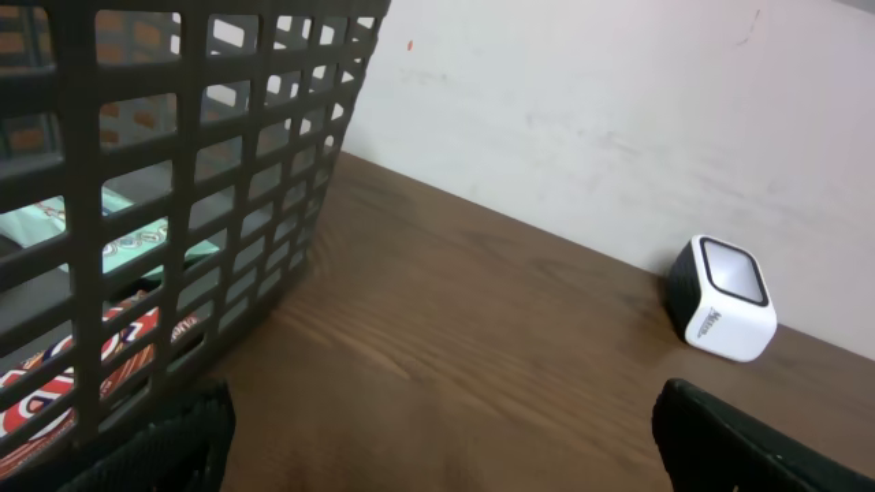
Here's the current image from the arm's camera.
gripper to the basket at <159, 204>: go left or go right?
Left, I think.
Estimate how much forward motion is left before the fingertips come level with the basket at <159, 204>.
Close to 6.8 cm.
